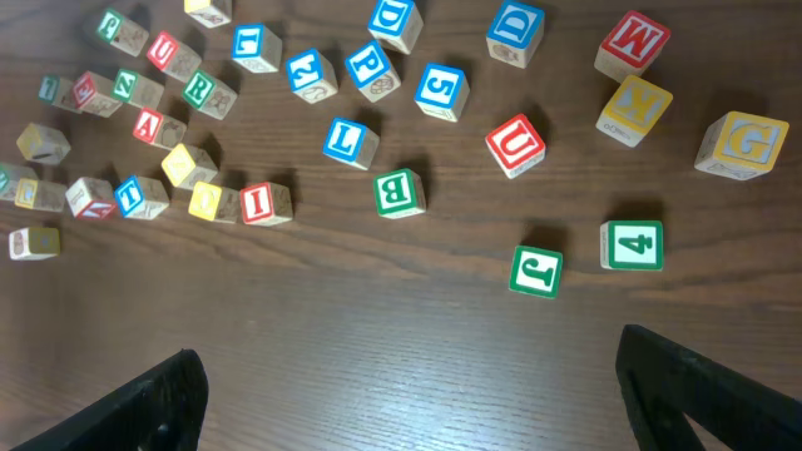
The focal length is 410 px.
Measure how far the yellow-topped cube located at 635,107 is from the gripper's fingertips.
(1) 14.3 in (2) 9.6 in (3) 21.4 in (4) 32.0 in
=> (2) 9.6 in
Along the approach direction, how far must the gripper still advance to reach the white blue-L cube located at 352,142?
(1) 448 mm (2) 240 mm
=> (2) 240 mm
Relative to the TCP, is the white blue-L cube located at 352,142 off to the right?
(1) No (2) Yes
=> (1) No
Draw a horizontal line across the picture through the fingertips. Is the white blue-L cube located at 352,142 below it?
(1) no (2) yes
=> (1) no
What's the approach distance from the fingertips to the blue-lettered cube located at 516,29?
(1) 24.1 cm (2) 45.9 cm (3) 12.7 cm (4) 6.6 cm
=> (1) 24.1 cm
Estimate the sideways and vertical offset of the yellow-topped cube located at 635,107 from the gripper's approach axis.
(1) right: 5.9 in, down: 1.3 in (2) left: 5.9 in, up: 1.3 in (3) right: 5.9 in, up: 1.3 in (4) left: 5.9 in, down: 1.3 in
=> (3) right: 5.9 in, up: 1.3 in
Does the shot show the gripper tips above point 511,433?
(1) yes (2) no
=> (1) yes
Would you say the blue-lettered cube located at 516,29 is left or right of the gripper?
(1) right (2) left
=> (1) right
